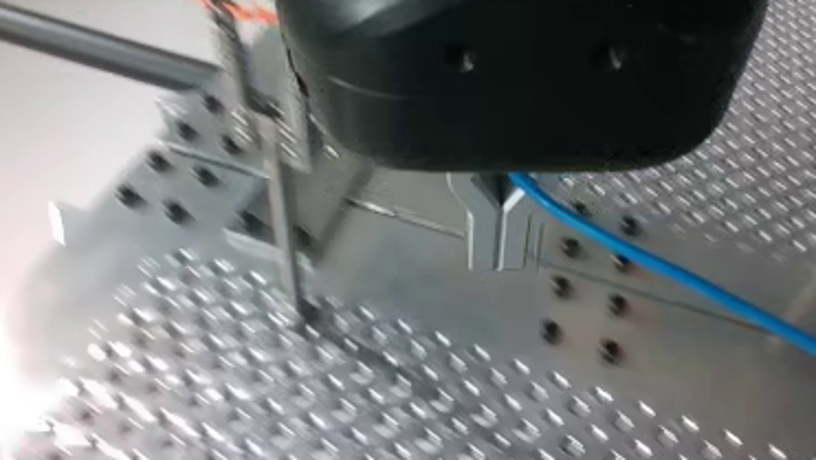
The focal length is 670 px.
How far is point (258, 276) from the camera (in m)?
0.347
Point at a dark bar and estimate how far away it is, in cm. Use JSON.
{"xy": [53, 36], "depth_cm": 52.0}
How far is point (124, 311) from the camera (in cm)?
32.6
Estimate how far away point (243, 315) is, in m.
0.330
